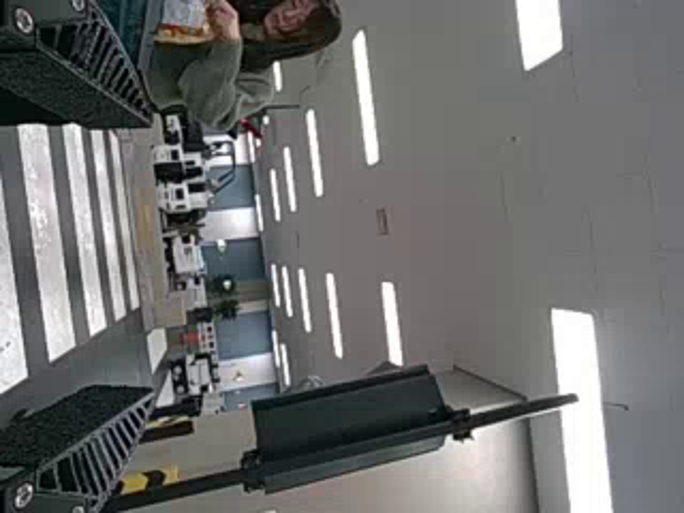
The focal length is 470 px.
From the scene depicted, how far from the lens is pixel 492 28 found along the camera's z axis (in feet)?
8.272

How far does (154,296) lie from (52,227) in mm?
3667

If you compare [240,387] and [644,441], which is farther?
[240,387]

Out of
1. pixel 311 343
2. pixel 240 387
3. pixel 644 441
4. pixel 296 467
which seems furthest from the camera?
pixel 240 387

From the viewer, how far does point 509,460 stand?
257.5 cm

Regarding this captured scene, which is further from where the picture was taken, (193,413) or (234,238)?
(234,238)

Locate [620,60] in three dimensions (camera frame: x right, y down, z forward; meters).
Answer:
(1.052, -0.740, 1.780)

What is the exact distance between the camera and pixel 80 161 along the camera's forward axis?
13.273 feet

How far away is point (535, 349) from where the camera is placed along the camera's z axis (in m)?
2.506

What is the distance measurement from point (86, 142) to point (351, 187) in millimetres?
2799

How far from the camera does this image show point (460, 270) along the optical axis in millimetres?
3193

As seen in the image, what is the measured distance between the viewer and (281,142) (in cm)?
926.3

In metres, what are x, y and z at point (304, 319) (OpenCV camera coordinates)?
(-0.752, 1.254, 9.231)

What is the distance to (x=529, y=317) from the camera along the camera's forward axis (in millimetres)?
2529

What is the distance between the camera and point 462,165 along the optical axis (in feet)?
9.821

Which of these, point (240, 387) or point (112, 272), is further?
point (240, 387)

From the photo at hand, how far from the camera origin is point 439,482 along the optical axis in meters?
2.496

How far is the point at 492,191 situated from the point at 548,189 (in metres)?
0.468

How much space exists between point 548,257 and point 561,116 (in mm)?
668

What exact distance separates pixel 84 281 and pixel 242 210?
854.3 cm

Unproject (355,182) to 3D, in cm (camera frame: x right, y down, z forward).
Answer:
(15.0, -82.8, 522.7)

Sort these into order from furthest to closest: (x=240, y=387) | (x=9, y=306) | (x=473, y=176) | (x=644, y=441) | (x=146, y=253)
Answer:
(x=240, y=387)
(x=146, y=253)
(x=473, y=176)
(x=9, y=306)
(x=644, y=441)

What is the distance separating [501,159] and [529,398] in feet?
4.388
